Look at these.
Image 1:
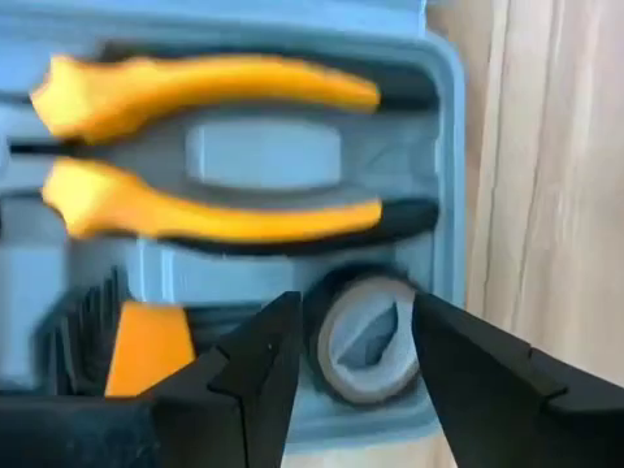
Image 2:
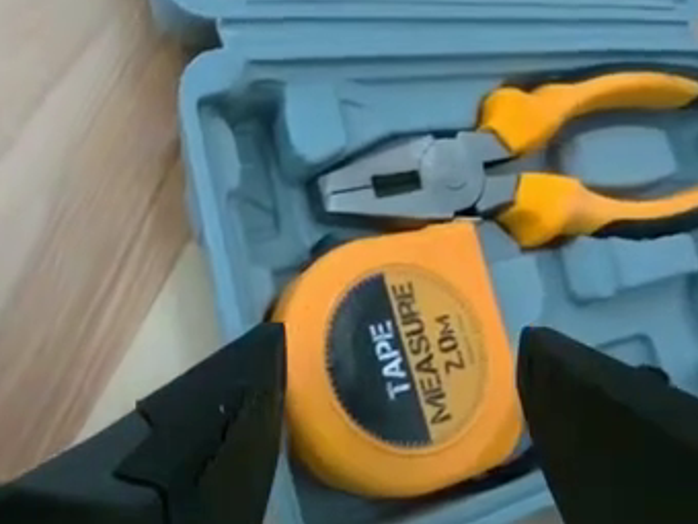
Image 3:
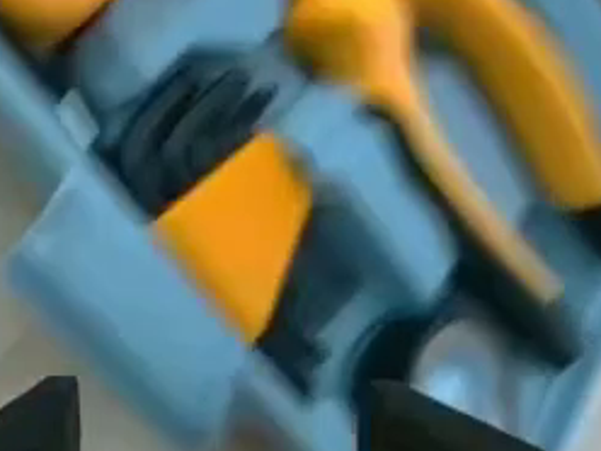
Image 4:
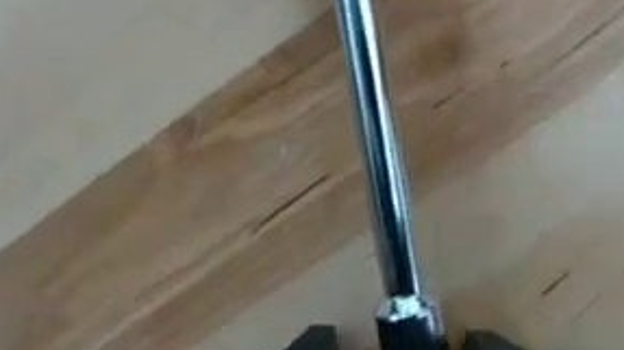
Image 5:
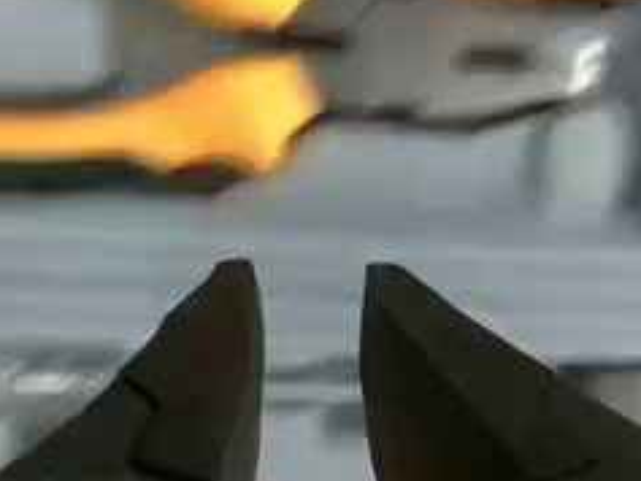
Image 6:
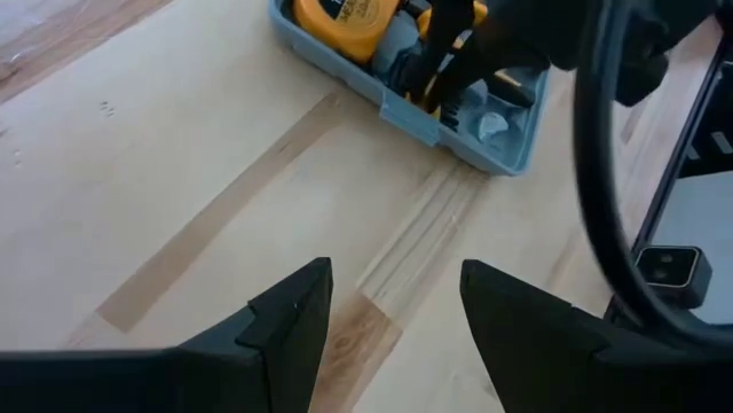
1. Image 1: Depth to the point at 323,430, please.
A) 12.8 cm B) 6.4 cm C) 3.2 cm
A
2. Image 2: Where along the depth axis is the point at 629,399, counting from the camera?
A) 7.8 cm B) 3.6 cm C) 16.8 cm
A
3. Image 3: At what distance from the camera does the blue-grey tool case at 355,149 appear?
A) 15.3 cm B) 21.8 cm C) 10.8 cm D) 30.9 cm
A
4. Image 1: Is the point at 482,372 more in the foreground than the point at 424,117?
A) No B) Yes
B
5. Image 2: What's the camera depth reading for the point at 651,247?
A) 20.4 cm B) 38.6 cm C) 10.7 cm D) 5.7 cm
A
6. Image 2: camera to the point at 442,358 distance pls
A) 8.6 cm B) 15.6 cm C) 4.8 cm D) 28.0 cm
B
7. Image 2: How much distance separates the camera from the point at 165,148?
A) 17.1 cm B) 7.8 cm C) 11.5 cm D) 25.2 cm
A
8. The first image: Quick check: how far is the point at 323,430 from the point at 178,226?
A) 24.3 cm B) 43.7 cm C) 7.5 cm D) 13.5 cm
C
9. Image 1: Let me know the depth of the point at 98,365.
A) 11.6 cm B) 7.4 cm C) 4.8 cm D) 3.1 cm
A
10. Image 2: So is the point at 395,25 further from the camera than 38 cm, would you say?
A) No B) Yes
A
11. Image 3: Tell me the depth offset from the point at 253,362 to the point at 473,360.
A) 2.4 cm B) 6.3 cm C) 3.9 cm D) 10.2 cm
C
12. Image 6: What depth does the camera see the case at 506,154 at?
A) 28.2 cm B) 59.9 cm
A
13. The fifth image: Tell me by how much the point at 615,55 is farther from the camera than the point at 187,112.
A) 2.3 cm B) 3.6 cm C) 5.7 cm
A
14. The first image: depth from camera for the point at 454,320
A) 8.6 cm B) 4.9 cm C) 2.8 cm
A
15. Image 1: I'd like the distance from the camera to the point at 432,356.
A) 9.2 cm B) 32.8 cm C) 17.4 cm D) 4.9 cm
A
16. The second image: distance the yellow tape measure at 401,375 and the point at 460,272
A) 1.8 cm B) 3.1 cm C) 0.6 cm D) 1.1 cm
B
